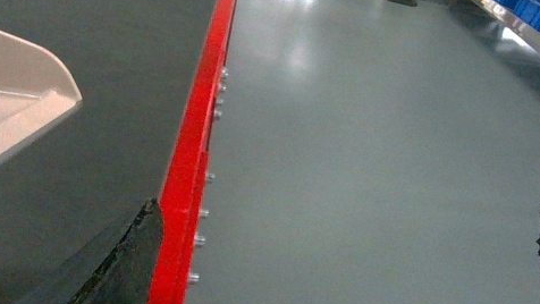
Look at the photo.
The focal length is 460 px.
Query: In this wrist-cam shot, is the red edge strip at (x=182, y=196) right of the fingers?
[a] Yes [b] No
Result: b
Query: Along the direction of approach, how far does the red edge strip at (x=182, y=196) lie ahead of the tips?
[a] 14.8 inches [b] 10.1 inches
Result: b
